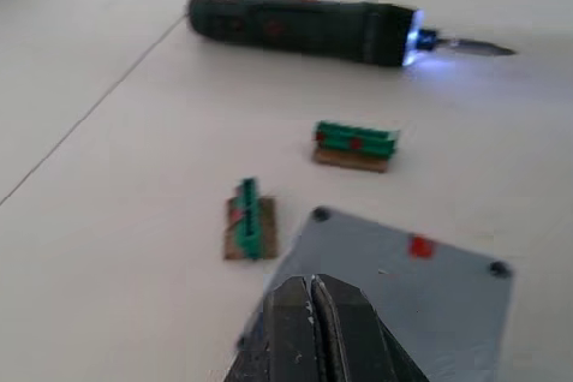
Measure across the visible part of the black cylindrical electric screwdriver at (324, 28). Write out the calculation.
True size ~ 21.3 cm
Edge pixels: (189, 17), (495, 44)
Size in pixels = sqrt((495 - 189)**2 + (44 - 17)**2) = 307 px
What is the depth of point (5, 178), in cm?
27.0
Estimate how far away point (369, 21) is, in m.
0.29
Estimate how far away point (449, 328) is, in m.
0.14
